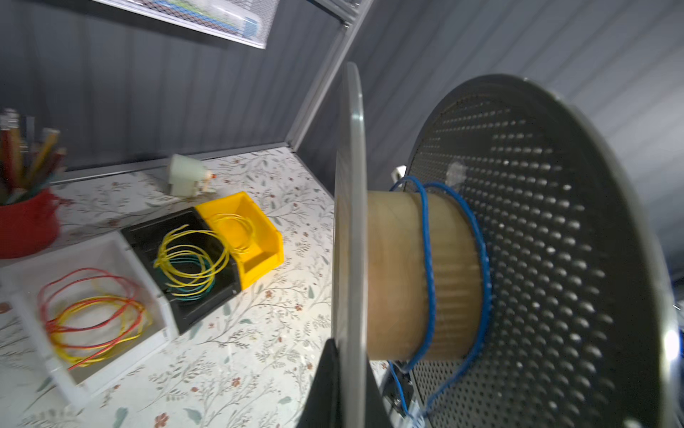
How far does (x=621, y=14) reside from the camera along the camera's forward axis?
0.469 meters

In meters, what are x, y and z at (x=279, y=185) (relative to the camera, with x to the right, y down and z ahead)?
(-0.202, -0.087, 0.772)

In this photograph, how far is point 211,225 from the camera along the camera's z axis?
473 millimetres

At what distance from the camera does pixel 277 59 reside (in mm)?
653

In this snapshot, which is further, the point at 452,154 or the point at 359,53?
the point at 359,53

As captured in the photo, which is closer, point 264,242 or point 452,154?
point 452,154

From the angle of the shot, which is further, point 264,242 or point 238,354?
point 264,242

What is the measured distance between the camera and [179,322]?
38.0 centimetres

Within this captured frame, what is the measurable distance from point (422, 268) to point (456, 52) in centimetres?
71.8

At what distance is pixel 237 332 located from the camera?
0.461m

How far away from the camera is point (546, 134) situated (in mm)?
77

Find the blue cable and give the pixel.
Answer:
(428,259)

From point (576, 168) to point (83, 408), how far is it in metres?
0.534

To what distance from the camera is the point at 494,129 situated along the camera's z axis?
9.9 cm

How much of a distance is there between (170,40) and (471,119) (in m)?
0.572

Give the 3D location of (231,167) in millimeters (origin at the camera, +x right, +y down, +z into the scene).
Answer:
(-325, -130, 706)

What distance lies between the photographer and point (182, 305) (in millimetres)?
416

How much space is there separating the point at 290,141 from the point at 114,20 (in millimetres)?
619
